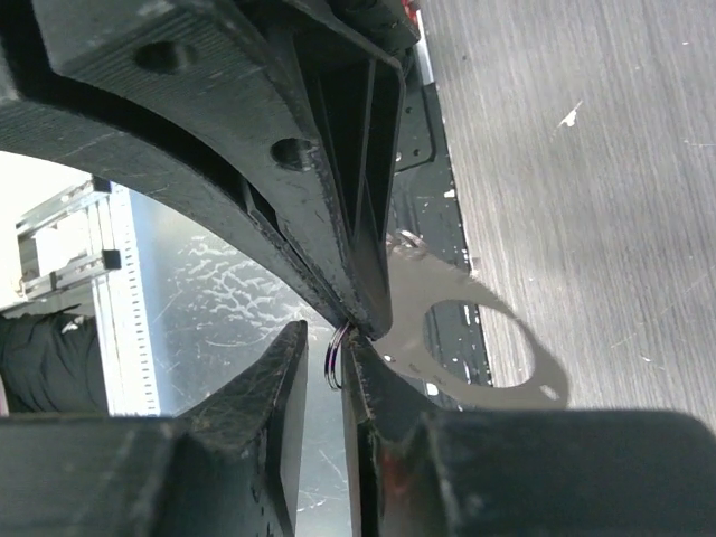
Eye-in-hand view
- Hey, which is nearer the camera, point <133, 167> or point <482, 102>?
- That's point <133, 167>.
- depth of point <128, 35>
(Unit: cm)
- Maybe 5.4 cm.
- Guess how far point <544, 60> is from the lens. (Unit: cm)
- Somewhere near 39.4 cm.
